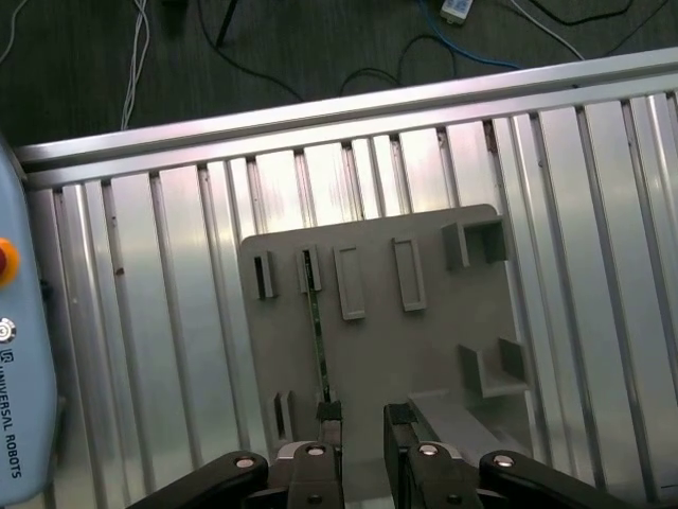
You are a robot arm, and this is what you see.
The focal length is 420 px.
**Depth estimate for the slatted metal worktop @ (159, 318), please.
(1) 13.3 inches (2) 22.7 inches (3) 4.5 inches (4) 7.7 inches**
1

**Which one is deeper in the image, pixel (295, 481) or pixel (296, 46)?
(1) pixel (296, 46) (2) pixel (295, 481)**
1

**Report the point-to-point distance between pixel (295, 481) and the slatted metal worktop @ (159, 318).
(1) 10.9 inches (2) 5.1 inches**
1

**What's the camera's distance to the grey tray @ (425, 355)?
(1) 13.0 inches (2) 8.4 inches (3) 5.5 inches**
1

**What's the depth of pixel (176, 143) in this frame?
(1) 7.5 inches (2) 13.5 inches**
2

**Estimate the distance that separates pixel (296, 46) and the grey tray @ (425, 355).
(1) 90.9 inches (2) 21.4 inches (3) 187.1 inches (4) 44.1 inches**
4

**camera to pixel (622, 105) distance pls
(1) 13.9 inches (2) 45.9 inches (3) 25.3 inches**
1

